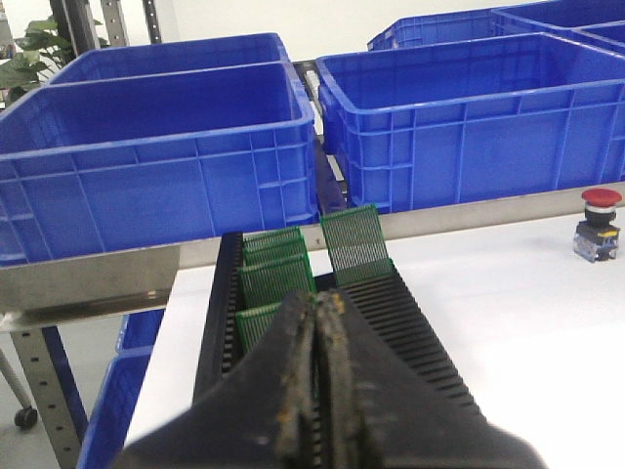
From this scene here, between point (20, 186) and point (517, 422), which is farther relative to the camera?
point (20, 186)

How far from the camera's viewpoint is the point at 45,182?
554 millimetres

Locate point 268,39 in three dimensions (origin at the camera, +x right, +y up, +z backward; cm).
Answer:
(-10.4, 39.5, -109.7)

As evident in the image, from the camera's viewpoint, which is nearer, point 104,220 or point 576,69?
point 104,220

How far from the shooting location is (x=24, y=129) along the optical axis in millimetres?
705

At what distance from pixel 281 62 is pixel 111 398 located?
708 mm

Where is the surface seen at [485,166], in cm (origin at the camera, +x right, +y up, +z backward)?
(22.7, 6.1, -63.2)

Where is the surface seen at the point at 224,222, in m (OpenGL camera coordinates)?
(-0.115, -0.012, -0.617)

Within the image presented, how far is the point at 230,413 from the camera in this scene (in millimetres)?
65

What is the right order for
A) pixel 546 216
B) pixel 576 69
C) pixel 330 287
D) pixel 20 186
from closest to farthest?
pixel 330 287 → pixel 20 186 → pixel 546 216 → pixel 576 69

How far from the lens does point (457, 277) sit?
540 millimetres

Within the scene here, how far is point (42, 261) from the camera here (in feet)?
1.985

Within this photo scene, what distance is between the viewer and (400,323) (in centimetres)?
41.3

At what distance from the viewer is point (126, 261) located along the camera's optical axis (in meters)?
0.611

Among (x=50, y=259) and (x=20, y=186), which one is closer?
(x=20, y=186)

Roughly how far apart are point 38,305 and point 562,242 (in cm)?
66.3

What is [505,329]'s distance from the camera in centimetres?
44.4

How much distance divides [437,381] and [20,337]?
0.689m

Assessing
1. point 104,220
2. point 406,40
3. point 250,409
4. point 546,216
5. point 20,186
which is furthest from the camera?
point 406,40

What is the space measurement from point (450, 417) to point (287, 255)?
391mm

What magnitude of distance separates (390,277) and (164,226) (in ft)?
0.974

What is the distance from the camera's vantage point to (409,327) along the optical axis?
40.5 cm

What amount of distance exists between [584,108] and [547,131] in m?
0.050
